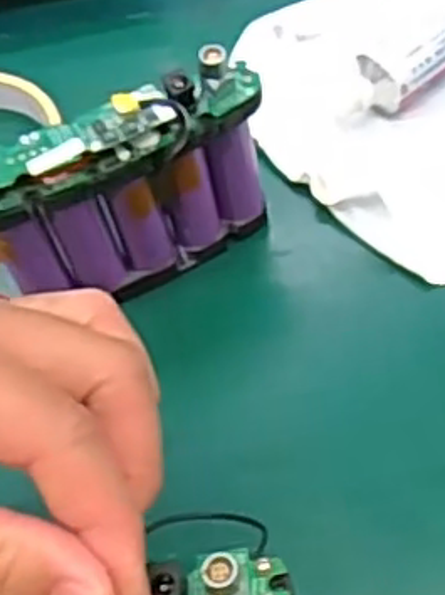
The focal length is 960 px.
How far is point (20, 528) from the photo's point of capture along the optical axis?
0.233m

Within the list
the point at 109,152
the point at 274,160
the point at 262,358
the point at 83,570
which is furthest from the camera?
the point at 274,160

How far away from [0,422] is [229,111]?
0.173 m

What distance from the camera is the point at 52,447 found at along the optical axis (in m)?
0.231

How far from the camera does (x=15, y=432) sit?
0.229 m

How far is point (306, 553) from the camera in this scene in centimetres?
34.0

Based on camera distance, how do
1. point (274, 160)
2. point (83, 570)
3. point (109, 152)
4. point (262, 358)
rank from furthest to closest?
point (274, 160) > point (262, 358) > point (109, 152) > point (83, 570)

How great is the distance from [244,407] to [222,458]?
24 mm

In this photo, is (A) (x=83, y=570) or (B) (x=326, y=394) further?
(B) (x=326, y=394)

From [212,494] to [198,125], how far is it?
0.136 meters

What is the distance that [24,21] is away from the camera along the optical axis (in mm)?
516

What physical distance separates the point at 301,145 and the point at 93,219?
11.0 centimetres

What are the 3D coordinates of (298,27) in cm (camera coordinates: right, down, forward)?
(3.8, -13.3, 47.0)

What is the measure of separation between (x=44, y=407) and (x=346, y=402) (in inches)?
6.64

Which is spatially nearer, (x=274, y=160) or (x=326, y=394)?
(x=326, y=394)

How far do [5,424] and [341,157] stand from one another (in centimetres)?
24.4

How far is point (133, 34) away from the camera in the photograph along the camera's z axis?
0.498 m

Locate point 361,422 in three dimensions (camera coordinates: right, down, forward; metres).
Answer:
(0.054, 0.048, 0.366)

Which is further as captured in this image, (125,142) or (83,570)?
(125,142)

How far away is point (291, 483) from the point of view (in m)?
0.356

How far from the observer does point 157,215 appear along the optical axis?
1.268 ft

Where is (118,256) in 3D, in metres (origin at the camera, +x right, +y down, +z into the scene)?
(-0.042, -0.017, 0.400)

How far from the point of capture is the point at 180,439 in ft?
1.222
